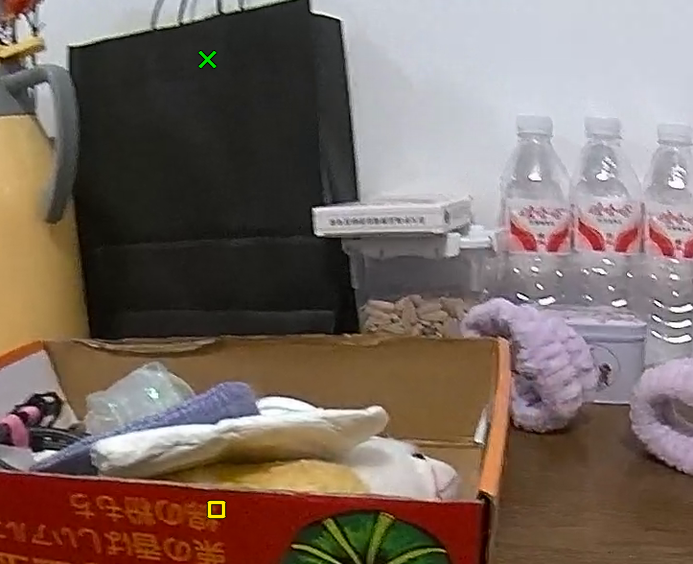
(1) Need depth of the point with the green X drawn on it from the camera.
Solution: About 0.596 m
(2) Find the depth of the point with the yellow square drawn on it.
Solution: About 0.223 m
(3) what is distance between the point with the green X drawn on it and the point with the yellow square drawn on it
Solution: About 0.467 m
